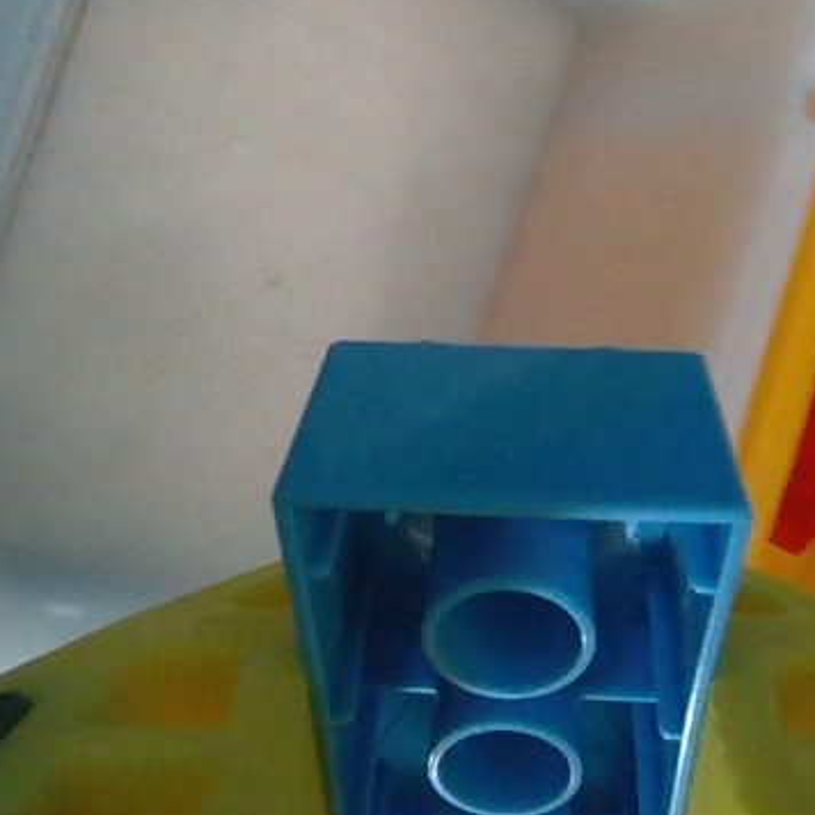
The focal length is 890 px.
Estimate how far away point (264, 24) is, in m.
0.18
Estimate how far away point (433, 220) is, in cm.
19.9
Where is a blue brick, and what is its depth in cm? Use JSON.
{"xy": [536, 642], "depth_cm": 7.0}
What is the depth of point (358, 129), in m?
0.19
